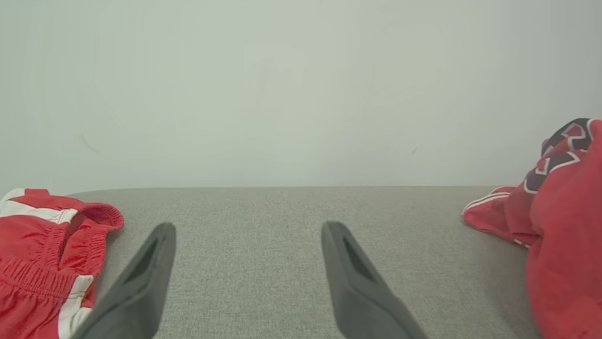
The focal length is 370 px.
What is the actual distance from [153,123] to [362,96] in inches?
14.42

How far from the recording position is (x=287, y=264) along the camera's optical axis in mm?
322

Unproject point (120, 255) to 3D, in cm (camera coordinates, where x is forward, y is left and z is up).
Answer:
(32.6, 17.4, -8.3)

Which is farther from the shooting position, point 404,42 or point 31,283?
point 404,42

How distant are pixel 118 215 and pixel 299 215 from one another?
0.660 ft

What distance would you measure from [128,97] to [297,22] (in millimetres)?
308

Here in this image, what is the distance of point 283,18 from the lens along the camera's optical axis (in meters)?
0.610

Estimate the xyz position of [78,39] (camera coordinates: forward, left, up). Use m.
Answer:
(0.578, 0.363, 0.217)

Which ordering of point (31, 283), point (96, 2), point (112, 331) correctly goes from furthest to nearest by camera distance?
point (96, 2) > point (31, 283) > point (112, 331)

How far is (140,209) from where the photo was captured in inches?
16.78

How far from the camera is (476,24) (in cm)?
64.6

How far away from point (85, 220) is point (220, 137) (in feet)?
1.118

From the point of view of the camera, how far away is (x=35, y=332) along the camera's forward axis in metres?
0.211

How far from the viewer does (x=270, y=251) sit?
1.122 ft

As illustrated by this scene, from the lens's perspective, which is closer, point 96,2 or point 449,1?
point 96,2

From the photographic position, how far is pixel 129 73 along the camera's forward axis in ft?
1.982

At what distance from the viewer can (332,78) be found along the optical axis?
0.647 meters

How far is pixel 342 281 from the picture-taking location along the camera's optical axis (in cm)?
8.5

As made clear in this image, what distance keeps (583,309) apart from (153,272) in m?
0.294

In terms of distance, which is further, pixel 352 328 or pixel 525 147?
pixel 525 147

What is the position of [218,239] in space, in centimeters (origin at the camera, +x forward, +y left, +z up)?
(35.8, 8.2, -7.1)

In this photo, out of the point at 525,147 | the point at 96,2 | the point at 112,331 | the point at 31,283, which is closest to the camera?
the point at 112,331

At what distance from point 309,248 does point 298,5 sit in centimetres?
41.8
